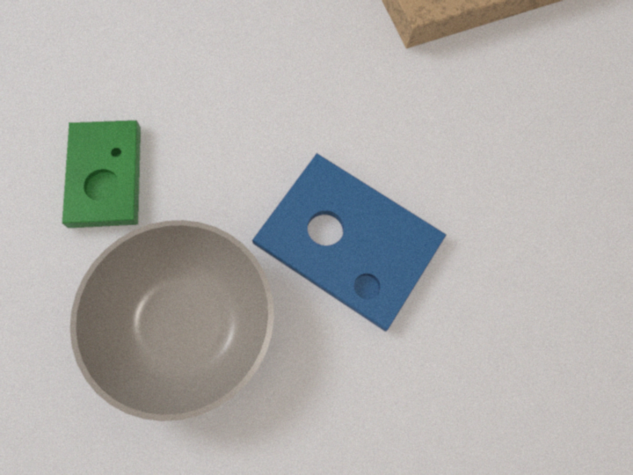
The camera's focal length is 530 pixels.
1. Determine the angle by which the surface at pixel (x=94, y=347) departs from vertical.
About 32°.
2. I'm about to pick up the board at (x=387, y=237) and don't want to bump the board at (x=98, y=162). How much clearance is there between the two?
About 2.8 in.
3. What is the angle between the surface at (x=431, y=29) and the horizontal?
About 90°.
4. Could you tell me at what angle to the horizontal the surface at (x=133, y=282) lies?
About 43°.
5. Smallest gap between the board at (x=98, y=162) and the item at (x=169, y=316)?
About 0.9 in.
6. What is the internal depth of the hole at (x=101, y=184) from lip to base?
About 0.2 in.
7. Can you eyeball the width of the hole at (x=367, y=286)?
About 0.6 in.
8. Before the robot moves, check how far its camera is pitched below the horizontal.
About 73°.
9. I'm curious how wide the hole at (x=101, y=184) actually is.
About 0.8 in.
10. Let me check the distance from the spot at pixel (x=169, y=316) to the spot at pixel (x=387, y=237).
About 5.3 in.
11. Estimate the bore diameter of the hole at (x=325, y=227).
About 0.9 in.
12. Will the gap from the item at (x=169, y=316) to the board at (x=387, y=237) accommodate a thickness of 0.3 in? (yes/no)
Yes.
